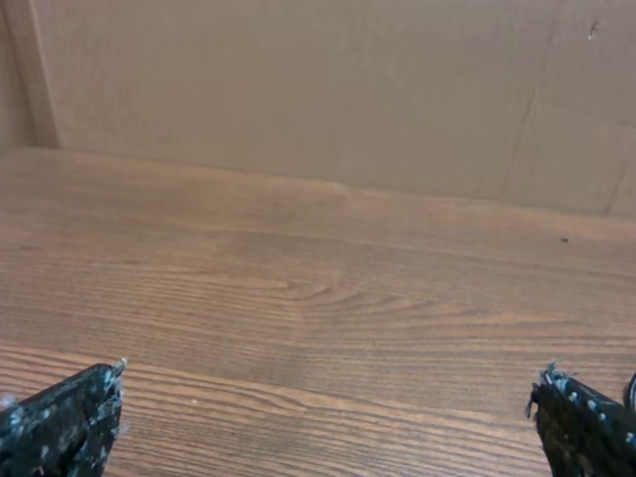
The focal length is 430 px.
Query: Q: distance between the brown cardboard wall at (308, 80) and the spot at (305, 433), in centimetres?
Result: approx. 45.3 cm
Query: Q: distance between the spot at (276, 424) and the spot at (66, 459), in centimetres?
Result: approx. 21.5 cm
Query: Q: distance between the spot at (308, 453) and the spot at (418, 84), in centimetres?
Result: approx. 46.4 cm
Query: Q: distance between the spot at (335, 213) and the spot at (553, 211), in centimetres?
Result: approx. 30.9 cm
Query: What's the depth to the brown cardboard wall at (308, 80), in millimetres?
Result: approx. 577 mm
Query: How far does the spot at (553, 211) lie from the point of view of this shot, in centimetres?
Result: approx. 58.7 cm
